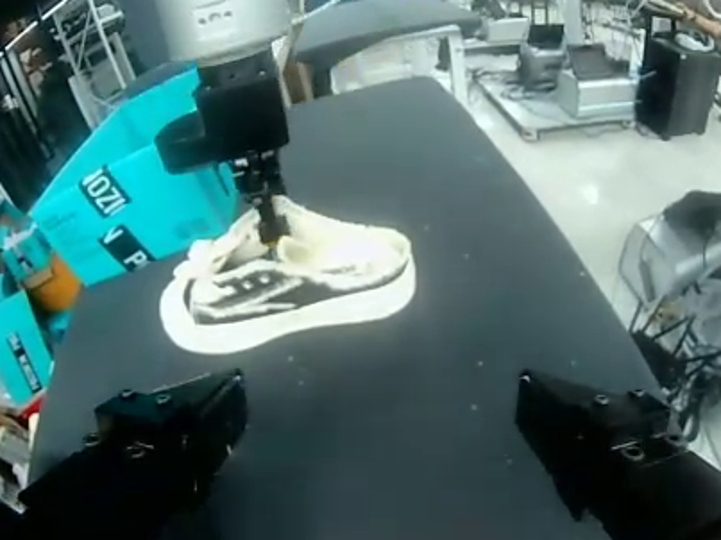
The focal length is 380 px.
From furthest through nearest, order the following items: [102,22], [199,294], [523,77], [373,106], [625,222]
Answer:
[102,22] → [523,77] → [625,222] → [373,106] → [199,294]

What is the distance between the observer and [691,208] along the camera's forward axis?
70.4 cm

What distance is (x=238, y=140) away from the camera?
26.2 cm

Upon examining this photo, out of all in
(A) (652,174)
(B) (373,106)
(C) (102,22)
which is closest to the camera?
(B) (373,106)

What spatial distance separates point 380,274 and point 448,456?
16.0 cm

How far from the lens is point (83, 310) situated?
0.46m

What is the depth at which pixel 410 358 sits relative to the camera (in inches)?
12.25

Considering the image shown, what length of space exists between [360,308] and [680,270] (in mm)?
910

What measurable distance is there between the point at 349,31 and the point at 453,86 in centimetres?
46.4

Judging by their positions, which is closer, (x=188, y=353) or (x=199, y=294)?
(x=199, y=294)

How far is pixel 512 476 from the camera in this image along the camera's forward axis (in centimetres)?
22.5

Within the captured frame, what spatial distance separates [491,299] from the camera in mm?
330

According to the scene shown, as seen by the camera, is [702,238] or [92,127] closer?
[702,238]

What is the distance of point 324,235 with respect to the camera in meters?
0.34

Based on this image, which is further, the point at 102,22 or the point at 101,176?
the point at 102,22

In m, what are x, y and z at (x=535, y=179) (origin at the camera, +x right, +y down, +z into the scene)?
(0.780, -0.396, 1.524)

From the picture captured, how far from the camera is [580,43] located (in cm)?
144.7

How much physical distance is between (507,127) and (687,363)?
1.54 meters

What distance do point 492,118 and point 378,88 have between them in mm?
1497

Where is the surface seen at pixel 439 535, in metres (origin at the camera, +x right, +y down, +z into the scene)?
(0.051, 0.185, 0.210)

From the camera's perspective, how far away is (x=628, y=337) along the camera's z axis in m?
0.27

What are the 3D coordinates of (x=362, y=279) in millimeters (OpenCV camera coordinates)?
(2, 8, 320)

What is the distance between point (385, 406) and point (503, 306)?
136 millimetres
